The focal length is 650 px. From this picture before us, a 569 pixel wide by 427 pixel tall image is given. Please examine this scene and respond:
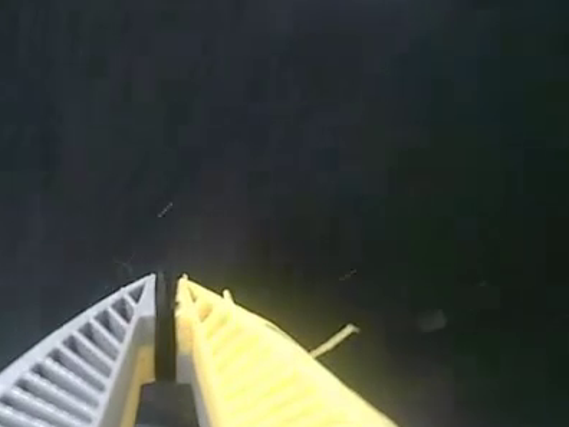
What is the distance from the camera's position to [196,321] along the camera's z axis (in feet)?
0.35

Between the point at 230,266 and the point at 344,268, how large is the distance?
27 mm

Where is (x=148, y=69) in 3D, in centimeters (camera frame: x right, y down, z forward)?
(-3.3, -3.5, 15.6)

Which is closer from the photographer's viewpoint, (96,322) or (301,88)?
(96,322)

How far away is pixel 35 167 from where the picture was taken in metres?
0.15

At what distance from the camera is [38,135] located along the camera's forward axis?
155 mm

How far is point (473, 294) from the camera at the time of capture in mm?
155

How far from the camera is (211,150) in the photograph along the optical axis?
0.15 meters

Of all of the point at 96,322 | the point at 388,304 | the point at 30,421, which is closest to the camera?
the point at 30,421

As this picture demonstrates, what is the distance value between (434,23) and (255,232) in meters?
0.07

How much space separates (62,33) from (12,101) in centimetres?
2.1

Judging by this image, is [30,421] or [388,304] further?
[388,304]

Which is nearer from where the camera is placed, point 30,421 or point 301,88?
point 30,421

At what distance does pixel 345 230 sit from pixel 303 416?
0.07 m

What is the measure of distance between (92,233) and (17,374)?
6.7 cm

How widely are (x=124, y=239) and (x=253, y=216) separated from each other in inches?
1.24

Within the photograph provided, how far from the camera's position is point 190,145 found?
6.11 inches

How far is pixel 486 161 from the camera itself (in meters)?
0.15

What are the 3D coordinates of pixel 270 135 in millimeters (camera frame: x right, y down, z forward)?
(-3, -19, 155)

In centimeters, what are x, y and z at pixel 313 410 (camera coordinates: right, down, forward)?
(0.4, 2.5, 8.7)

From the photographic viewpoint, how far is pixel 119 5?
15.6 centimetres

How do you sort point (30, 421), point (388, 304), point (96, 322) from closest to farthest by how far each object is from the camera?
point (30, 421)
point (96, 322)
point (388, 304)

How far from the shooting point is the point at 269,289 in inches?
6.09
